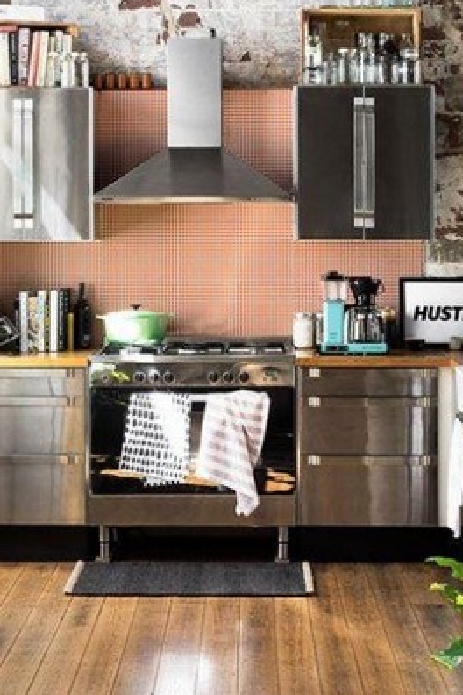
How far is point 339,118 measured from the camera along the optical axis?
7.52m

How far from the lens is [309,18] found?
7.77 metres

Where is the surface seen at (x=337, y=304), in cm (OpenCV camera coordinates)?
(52, -21, 758)

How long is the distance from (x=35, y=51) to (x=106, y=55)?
553 millimetres

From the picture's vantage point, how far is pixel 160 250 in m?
8.00

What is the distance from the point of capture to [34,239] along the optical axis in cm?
753

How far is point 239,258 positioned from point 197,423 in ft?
3.48

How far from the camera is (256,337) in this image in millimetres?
8023

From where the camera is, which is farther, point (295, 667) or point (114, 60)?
point (114, 60)

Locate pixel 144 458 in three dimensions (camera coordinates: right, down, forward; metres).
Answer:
(-0.42, 0.53, 7.38)

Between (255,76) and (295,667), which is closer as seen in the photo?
(295,667)

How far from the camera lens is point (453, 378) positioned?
719 centimetres

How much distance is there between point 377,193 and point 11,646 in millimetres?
2952

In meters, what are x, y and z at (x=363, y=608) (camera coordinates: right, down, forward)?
(0.56, 1.10, 6.59)

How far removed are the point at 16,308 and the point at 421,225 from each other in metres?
2.11

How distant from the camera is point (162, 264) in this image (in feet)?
26.3

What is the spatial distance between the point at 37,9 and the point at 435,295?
2.47 meters

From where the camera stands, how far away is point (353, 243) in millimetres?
7981

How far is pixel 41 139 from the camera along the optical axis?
7.50m

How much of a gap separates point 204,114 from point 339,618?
2632mm
